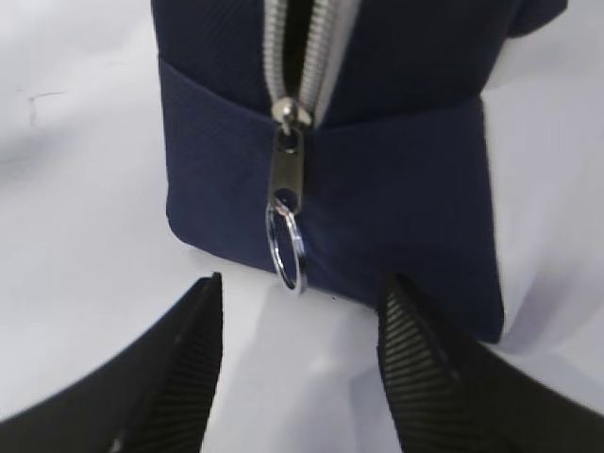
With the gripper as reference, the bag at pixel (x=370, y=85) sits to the right.
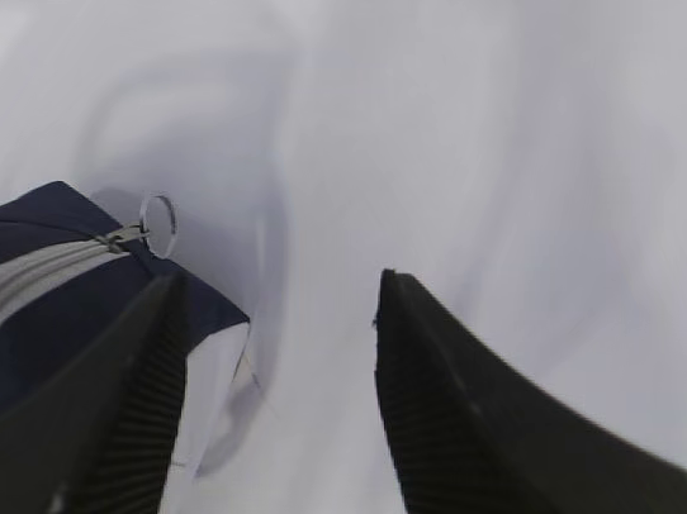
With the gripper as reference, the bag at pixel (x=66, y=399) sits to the left.
